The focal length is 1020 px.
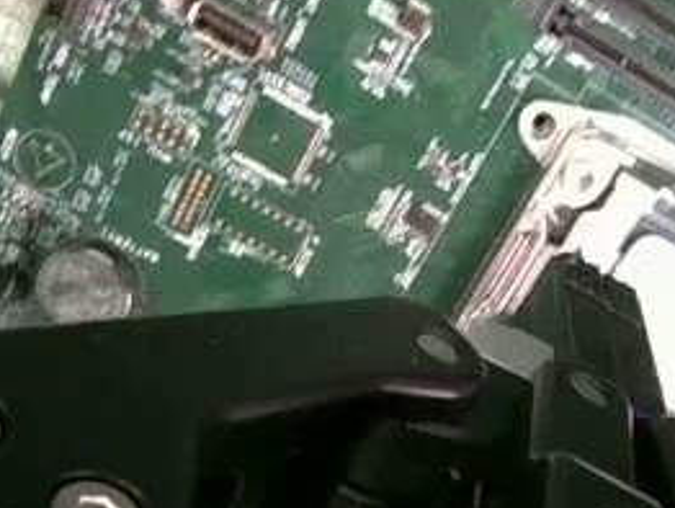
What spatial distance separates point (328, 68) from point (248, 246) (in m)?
0.042

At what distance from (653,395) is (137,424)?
7.5 cm

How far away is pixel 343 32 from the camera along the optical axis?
212 millimetres

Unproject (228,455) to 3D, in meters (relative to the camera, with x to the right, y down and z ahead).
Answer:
(-0.010, 0.018, 0.094)

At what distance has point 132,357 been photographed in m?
0.094

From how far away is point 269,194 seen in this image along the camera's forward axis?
224 millimetres

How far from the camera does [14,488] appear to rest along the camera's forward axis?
0.074m

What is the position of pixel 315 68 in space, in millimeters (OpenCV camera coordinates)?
(-4, -37, 215)

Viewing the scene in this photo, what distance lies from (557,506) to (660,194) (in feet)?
0.434

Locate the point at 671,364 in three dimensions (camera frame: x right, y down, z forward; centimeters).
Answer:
(7.2, 2.4, 21.4)

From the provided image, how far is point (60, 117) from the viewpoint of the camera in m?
0.225

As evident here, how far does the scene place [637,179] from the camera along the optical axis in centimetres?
20.6

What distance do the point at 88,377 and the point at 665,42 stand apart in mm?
151

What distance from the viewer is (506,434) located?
114 millimetres

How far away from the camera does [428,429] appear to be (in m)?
0.109

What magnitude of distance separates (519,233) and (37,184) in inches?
4.02

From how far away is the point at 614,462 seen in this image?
107 millimetres

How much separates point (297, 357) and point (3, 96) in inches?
5.71
